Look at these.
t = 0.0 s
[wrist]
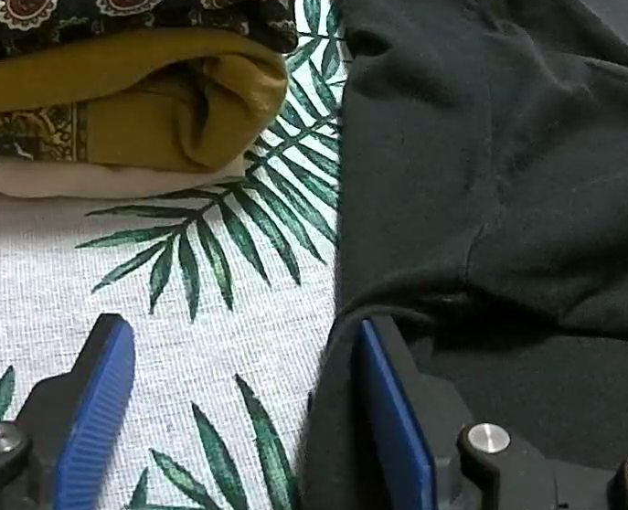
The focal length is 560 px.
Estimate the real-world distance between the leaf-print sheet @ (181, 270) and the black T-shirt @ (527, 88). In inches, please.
5.4
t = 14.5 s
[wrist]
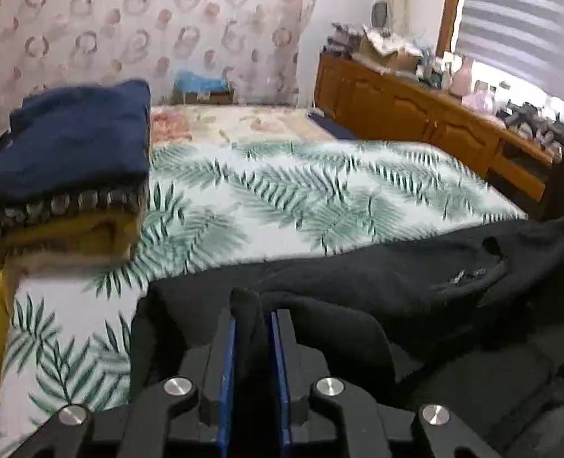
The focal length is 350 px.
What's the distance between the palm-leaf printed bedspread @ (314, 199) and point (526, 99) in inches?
67.8
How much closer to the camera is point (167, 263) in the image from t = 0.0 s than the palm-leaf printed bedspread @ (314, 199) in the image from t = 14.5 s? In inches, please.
10.4
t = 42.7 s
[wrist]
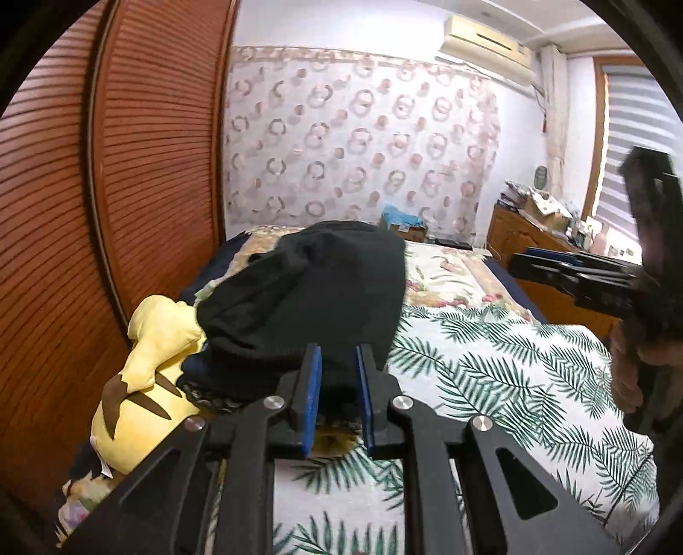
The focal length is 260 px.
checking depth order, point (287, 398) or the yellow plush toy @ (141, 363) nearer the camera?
point (287, 398)
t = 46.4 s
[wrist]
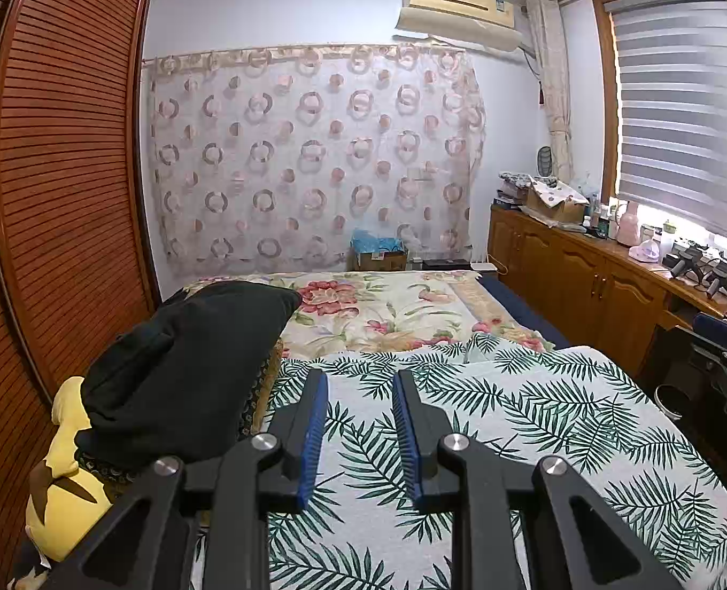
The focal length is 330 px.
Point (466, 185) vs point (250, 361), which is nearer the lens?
point (250, 361)
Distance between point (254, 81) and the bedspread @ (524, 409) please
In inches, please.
84.3
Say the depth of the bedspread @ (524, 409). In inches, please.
14.7
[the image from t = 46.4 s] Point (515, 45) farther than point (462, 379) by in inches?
47.9
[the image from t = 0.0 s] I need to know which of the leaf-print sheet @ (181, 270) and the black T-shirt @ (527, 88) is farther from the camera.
black T-shirt
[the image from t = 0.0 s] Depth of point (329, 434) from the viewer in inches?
4.5
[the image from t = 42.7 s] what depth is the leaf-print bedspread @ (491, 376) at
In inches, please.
11.6
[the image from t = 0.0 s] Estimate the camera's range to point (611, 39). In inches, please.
8.4
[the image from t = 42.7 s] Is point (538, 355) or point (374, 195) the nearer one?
point (538, 355)
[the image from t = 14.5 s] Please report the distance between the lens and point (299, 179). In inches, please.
17.4
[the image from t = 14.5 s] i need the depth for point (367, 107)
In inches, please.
78.5
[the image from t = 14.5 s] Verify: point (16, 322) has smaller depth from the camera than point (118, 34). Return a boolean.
True
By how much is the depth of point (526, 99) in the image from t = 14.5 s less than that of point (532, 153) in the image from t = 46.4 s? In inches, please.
28.7
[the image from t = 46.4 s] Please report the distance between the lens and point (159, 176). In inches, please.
68.9
